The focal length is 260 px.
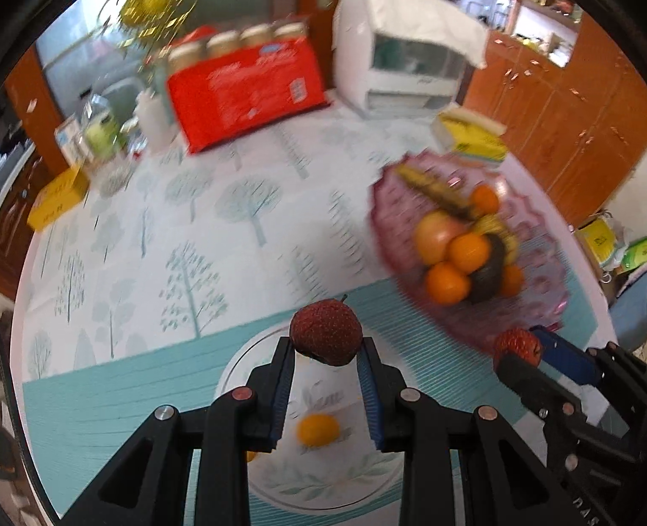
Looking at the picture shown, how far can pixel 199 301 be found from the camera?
0.859 feet

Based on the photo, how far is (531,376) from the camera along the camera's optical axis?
0.275 ft

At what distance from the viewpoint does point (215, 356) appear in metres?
0.234

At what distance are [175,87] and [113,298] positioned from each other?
0.327m

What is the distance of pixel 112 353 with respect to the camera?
22.0cm

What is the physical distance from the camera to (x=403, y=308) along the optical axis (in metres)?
0.269

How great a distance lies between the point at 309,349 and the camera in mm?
104

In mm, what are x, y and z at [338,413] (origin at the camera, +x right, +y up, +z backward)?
(15, -139, -212)

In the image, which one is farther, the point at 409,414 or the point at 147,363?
the point at 147,363

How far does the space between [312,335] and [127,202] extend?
42.3 cm

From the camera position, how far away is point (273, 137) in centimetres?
41.7

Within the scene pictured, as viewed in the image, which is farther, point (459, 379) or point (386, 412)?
point (459, 379)

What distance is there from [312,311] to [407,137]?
45.3 cm

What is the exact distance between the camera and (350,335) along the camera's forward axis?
10.5cm

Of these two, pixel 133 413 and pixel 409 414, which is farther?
pixel 133 413

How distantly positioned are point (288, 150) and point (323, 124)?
4.21 inches

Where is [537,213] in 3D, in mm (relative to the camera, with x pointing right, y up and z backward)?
(303, 76, -272)

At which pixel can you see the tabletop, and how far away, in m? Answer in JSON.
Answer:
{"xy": [162, 230], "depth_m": 0.310}
